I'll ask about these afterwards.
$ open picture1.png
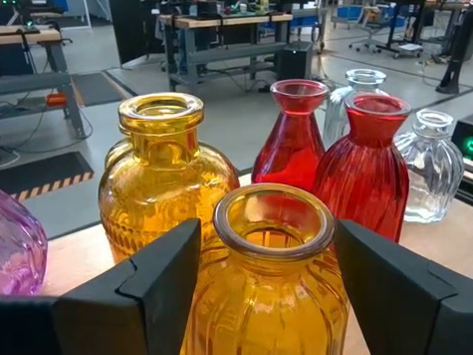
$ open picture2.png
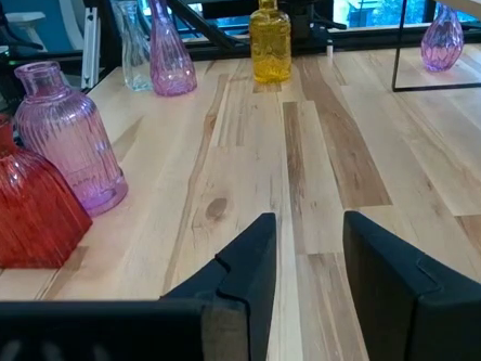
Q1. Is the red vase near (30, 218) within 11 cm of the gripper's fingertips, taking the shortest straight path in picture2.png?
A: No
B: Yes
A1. A

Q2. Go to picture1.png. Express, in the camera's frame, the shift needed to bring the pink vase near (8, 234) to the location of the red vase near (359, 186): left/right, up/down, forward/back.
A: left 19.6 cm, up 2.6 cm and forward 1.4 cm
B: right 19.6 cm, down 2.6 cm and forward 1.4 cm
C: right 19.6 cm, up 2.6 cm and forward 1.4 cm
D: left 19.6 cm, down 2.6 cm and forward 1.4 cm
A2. C

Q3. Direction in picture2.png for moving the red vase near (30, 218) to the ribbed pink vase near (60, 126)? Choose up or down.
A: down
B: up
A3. B

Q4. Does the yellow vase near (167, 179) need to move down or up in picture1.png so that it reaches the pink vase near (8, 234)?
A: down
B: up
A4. A

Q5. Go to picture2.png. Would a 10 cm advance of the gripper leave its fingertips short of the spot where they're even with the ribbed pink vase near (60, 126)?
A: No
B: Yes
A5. B

